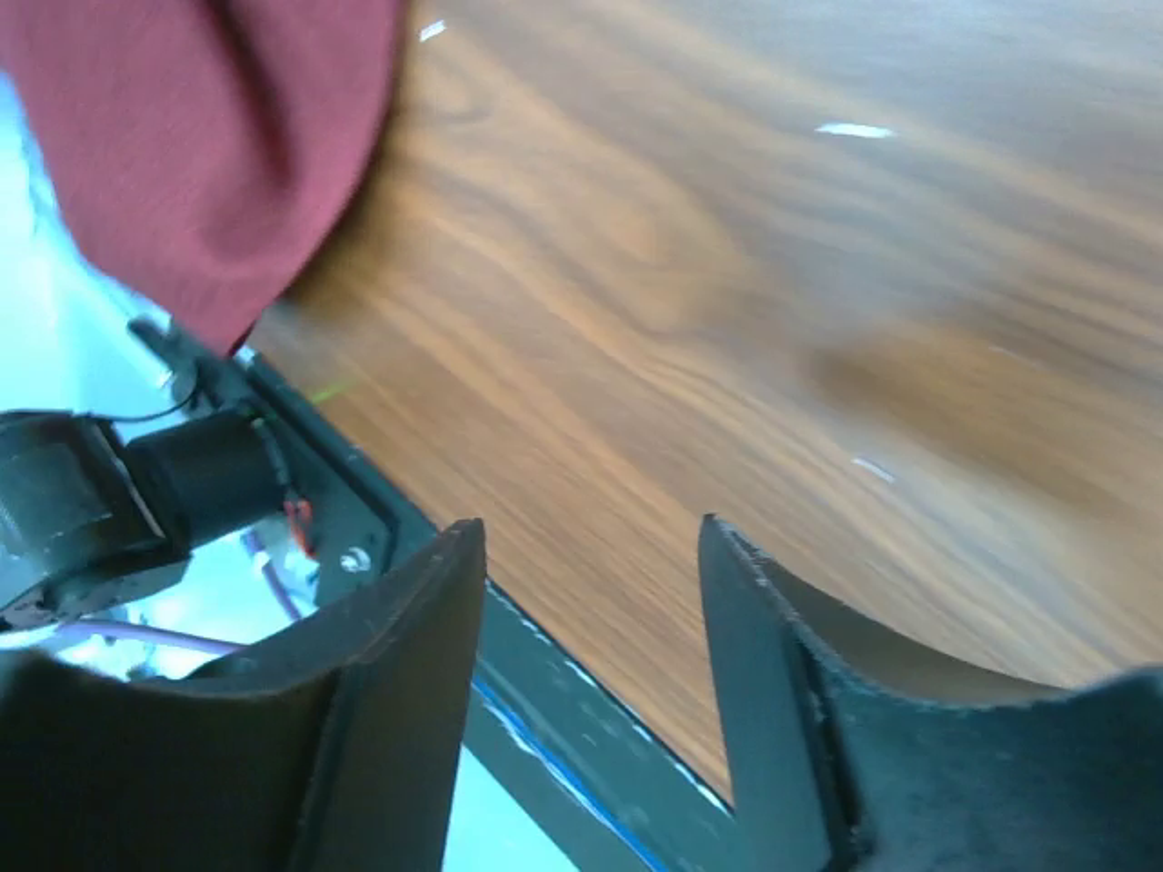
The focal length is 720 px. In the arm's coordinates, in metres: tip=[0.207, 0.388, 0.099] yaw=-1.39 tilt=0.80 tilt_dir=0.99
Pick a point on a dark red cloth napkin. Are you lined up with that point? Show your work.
Dark red cloth napkin: at (204, 128)
Spot straight below the gripper: (766, 425)
Offset right in the picture ≈ -0.229 m
Offset up in the picture ≈ 0.091 m
Picture right, in the arm's axes = (cos(yaw), sin(yaw)) = (cos(-1.39), sin(-1.39)) = (0.180, -0.984)
Picture up, in the arm's axes = (-sin(yaw), cos(yaw)) = (0.984, 0.180)
Move = offset right · picture right + offset up · picture up = -0.229 · (0.180, -0.984) + 0.091 · (0.984, 0.180) = (0.048, 0.242) m
New position = tip + move = (0.207, 0.388) + (0.048, 0.242) = (0.255, 0.630) m
Distance to move = √(0.048² + 0.242²) = 0.247 m
Lined up (within 0.02 m)? 0.247 ≥ 0.02, so no
